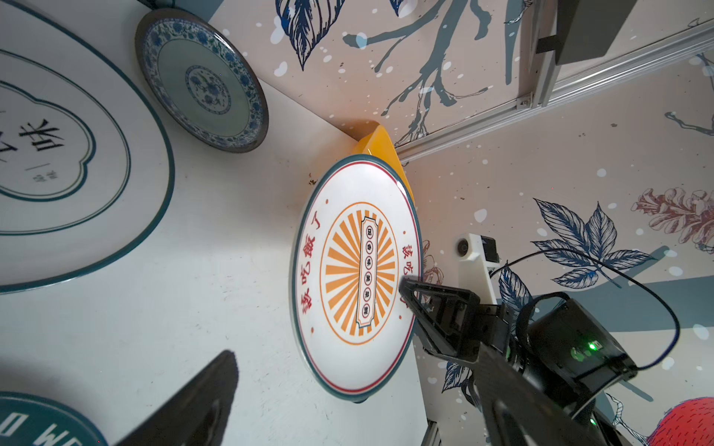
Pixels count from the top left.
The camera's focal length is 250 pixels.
If the robot grabbed at the view's centre and missed the teal patterned plate seen at (204,84), which way should the next attempt move, right or left? -> left
Looking at a transparency of this image from the side where it reads correctly, is the teal patterned plate seen at (204,84) to the left or right? -> left
